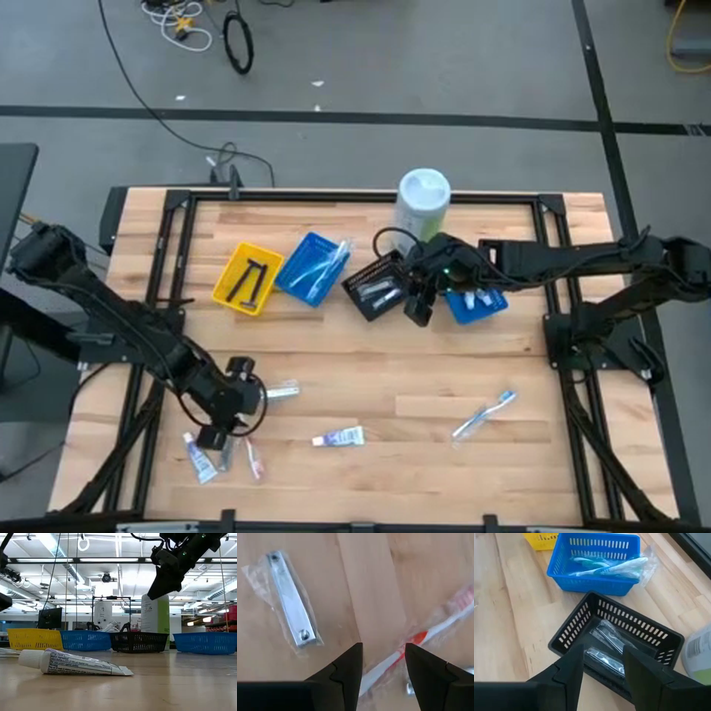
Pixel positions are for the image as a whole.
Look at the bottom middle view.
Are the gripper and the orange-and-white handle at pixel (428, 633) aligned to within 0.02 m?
Nope

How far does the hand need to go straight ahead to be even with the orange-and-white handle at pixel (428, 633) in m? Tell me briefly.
Estimated 0.042 m.

